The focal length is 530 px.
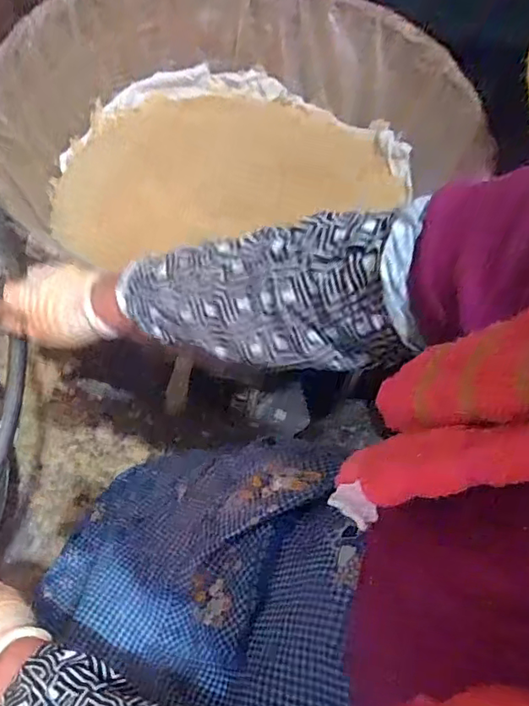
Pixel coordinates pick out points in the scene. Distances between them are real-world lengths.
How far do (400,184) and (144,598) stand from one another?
0.843 metres

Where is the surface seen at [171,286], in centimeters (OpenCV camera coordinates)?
(-8.2, -4.4, 46.2)

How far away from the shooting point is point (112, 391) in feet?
3.606

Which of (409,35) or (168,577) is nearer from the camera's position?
(168,577)

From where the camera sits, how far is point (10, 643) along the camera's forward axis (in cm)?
30.8

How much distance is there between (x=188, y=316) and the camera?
45.7 centimetres

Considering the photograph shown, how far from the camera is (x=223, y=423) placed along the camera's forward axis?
3.623ft

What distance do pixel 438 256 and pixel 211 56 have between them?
36.49 inches

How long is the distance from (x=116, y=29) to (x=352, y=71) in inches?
17.00

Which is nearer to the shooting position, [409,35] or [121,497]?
[121,497]

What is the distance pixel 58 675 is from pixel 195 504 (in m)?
0.268

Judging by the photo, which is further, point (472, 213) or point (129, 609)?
point (129, 609)

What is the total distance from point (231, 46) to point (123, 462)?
2.502 feet

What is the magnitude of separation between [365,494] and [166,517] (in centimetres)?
33.9

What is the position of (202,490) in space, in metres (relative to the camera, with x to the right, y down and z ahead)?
(-0.071, 0.157, 0.555)

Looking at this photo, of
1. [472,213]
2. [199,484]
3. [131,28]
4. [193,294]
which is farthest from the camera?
[131,28]

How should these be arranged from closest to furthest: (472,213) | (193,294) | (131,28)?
(472,213) < (193,294) < (131,28)

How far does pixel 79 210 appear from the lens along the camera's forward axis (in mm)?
978

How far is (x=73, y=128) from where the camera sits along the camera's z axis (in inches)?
44.57

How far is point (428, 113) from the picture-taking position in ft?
4.129

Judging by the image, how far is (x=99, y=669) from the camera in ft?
1.020

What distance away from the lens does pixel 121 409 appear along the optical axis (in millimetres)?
1082

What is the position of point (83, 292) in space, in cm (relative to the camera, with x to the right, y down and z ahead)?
(-17.0, -4.5, 49.8)
